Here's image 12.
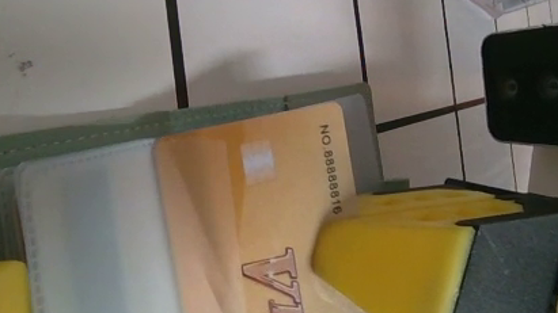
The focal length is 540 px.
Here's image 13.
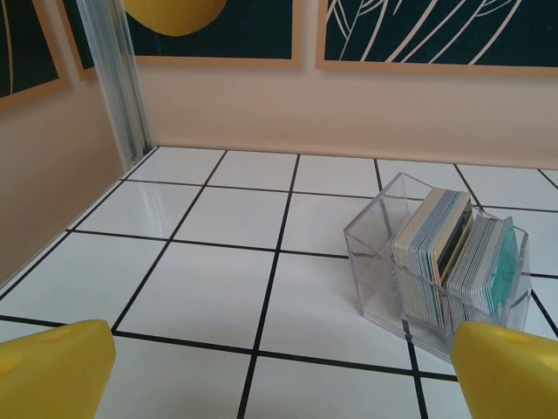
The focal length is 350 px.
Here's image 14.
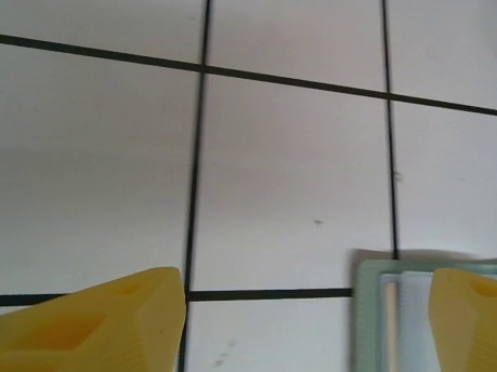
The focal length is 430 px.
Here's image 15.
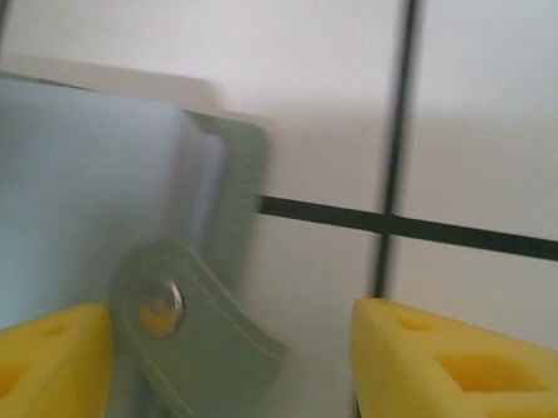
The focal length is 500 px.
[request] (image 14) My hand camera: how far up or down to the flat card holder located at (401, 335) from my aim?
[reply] Down 101 mm.
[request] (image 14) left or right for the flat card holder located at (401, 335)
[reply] Right.
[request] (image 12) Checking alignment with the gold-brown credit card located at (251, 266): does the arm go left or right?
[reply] Left.
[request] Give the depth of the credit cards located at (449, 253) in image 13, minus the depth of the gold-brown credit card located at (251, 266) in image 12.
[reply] 69 mm.
